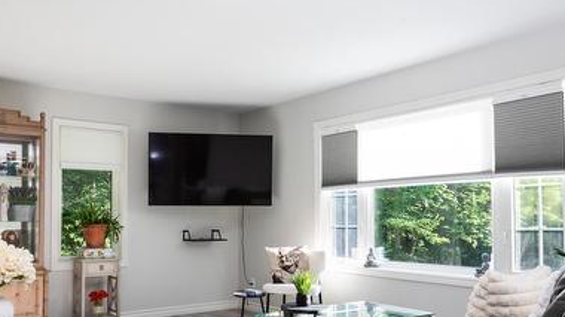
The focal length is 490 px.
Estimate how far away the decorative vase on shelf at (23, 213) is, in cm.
478.1
